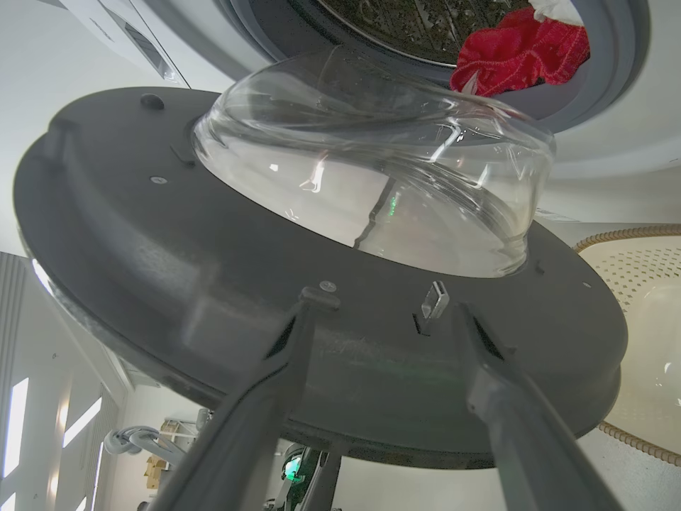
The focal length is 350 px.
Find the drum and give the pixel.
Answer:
(430, 21)

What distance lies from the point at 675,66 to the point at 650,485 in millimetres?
550

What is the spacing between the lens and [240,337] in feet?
0.479

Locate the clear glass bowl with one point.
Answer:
(374, 184)

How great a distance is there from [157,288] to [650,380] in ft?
1.863

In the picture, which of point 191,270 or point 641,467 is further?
point 641,467

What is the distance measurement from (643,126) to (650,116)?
0.054ft

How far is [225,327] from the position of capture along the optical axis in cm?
14.8

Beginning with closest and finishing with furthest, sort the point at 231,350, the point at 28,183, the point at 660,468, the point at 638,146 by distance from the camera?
1. the point at 231,350
2. the point at 28,183
3. the point at 638,146
4. the point at 660,468

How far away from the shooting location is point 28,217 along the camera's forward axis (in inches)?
7.07

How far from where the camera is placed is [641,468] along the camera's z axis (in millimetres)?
440

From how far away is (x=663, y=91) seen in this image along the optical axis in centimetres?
22.2

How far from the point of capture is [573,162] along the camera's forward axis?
0.368 m

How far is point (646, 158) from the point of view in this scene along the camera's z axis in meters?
0.307

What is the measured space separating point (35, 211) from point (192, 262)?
8.9cm

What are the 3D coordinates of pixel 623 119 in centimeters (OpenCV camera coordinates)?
(23.0, -11.2, 26.9)

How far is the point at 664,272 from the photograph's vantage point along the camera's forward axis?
15.36 inches

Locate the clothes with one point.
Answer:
(516, 52)

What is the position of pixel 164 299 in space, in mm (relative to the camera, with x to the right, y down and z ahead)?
(-78, 20, 161)
